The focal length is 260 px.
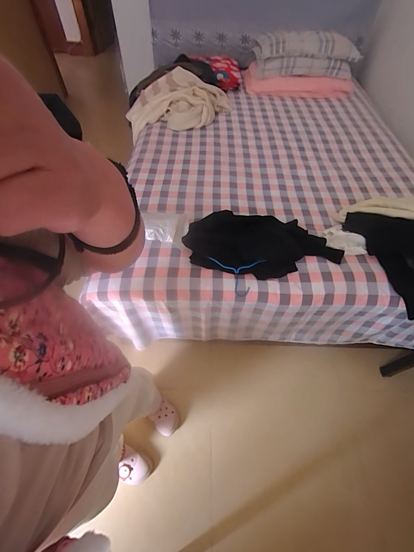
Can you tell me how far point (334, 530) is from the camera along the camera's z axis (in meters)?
1.046

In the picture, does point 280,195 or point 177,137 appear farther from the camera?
point 177,137

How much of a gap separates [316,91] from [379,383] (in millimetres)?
1794

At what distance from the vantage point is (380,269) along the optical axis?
936 mm

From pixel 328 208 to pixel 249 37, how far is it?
5.083 feet

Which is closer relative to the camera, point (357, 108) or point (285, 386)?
point (285, 386)

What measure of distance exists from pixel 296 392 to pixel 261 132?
1.461 m

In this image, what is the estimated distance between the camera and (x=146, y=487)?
1.045 meters

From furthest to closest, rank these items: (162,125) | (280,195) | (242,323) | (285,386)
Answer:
(162,125) → (285,386) → (280,195) → (242,323)

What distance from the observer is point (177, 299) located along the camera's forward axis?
876 mm

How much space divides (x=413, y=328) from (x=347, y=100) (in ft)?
4.914

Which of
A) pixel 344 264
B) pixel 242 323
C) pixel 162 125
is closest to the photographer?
pixel 344 264

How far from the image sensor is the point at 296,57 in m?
1.650

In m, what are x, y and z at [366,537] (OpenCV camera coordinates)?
(0.624, 1.024, 1.015)

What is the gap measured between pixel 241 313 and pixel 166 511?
824 mm

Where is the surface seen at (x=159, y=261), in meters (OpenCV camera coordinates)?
(-0.167, -0.051, 0.904)

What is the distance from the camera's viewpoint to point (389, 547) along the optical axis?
982 mm

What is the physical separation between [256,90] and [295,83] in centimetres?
26.8

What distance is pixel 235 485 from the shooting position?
108.6 cm

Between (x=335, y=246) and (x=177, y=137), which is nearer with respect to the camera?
(x=335, y=246)

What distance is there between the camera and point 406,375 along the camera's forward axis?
1.333 m

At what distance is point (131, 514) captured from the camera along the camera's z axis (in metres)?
0.994

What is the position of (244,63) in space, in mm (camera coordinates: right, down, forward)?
(279, -1597, 1951)
